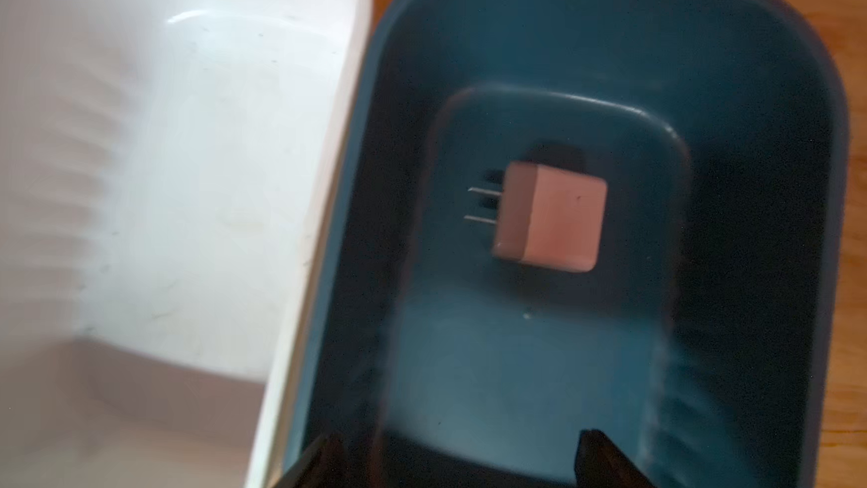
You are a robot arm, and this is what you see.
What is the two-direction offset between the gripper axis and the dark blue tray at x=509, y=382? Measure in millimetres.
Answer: Move 24 mm right and 41 mm down.
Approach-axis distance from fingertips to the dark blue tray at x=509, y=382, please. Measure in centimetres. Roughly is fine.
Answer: 6 cm from the fingertips.
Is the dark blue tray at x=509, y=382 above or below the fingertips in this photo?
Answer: The dark blue tray at x=509, y=382 appears above the fingertips in the photo.
